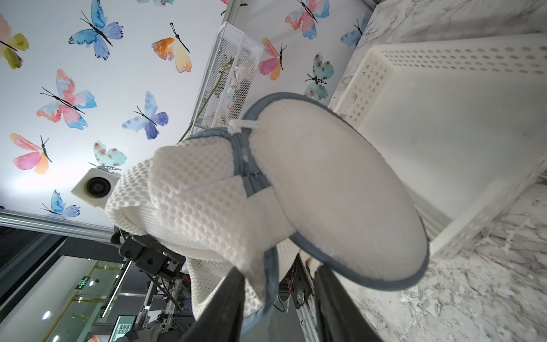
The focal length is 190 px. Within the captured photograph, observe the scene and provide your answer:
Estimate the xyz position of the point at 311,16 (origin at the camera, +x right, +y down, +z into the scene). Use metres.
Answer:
(0.118, -0.467, 0.624)

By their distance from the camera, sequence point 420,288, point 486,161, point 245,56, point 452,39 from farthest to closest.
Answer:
point 245,56 → point 452,39 → point 420,288 → point 486,161

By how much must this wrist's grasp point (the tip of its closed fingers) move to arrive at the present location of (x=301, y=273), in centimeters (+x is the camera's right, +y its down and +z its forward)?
(7.1, 21.3, 42.5)

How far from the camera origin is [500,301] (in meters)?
0.217

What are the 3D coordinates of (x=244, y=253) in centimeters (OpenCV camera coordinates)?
(-1.4, 3.5, 8.5)

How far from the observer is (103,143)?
61.6 centimetres

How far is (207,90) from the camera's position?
56.9 centimetres

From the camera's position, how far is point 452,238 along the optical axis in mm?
213

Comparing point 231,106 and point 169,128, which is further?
point 169,128

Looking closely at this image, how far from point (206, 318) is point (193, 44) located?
27.35 inches

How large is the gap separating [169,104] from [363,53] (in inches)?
24.81

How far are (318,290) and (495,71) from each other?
0.385 m

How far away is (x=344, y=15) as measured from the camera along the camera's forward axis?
2.106 ft

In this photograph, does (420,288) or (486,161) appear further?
(420,288)

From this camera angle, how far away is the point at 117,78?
57.1 centimetres

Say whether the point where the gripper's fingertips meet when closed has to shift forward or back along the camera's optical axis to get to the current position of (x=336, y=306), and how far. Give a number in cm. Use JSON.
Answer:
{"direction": "back", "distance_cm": 2.7}

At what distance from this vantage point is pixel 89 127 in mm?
593

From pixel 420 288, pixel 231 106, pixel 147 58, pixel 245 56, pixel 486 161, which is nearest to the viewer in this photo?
pixel 486 161

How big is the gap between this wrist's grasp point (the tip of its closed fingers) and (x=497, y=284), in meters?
0.298

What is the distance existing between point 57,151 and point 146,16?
467 mm

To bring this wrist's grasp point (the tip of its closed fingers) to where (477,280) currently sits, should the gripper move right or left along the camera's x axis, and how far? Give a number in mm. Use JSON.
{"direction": "right", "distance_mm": 251}

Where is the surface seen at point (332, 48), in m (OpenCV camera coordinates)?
(0.203, -0.398, 0.675)

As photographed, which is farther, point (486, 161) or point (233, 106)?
point (233, 106)

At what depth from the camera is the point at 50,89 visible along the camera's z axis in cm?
54.1

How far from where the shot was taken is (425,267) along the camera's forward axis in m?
0.115

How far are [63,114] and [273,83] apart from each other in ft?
2.116

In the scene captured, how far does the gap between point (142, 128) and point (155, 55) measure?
216 mm
